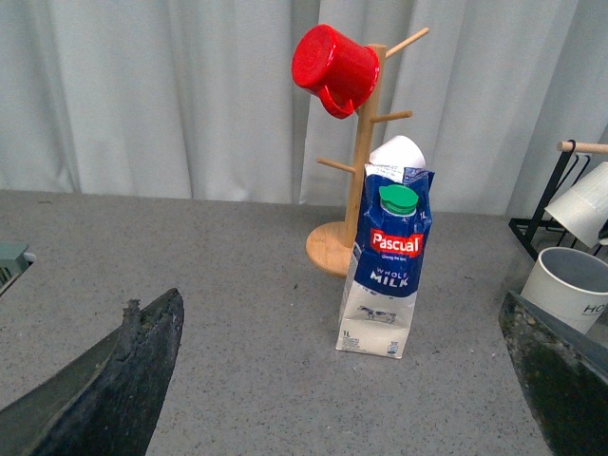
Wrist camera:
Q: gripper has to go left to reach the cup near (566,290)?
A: No
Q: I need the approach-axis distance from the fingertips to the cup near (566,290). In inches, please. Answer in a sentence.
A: The forward distance from the fingertips along the gripper's axis to the cup near (566,290) is 9.3 inches.
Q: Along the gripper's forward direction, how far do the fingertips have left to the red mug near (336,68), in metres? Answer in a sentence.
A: Measured along the approach axis, the fingertips are short of the red mug near (336,68) by 0.329 metres.
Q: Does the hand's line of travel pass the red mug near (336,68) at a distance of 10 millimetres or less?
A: No
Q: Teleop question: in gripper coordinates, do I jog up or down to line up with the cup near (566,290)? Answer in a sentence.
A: In the end effector's frame, pointing straight at the cup near (566,290) requires the gripper to move down.
